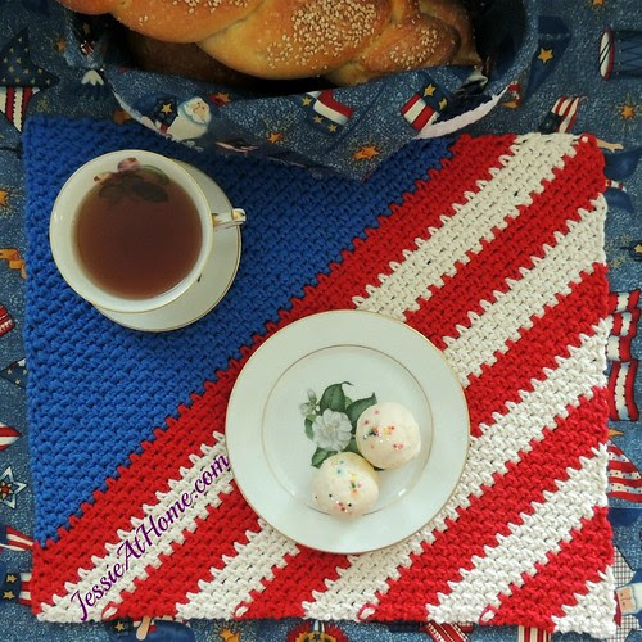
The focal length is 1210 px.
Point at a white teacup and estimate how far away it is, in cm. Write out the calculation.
Pixel: (72, 213)
Edge pixels: (52, 242), (242, 211)
Apparent size = √((242 − 52)² + (242 − 211)²) = 193 px
Real size ≈ 11.7 cm
Depth = focal length × real size ÷ apparent size = 1210 × 11.7 ÷ 193 = 73.4 cm
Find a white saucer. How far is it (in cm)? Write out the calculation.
Pixel: (367, 373)
Edge pixels: (226, 444), (465, 406)
Apparent size = √((465 − 226)² + (444 − 406)²) = 242 px
Real size ≈ 15.7 cm
Depth = focal length × real size ÷ apparent size = 1210 × 15.7 ÷ 242 = 78.5 cm
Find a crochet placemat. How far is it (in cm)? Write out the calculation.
Pixel: (311, 257)
Edge pixels: (34, 452), (604, 339)
Apparent size = √((604 − 34)² + (452 − 339)²) = 581 px
Real size ≈ 38.2 cm
Depth = focal length × real size ÷ apparent size = 1210 × 38.2 ÷ 581 = 79.6 cm
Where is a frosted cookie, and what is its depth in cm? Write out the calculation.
Pixel: (346, 485)
Edge pixels: (344, 452), (346, 516)
Apparent size = √((346 − 344)² + (516 − 452)²) = 64 px
Real size ≈ 4.1 cm
Depth = focal length × real size ÷ apparent size = 1210 × 4.1 ÷ 64 = 77.5 cm
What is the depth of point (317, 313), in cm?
78.2
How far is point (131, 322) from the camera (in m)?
0.78
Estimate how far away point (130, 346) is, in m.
0.79
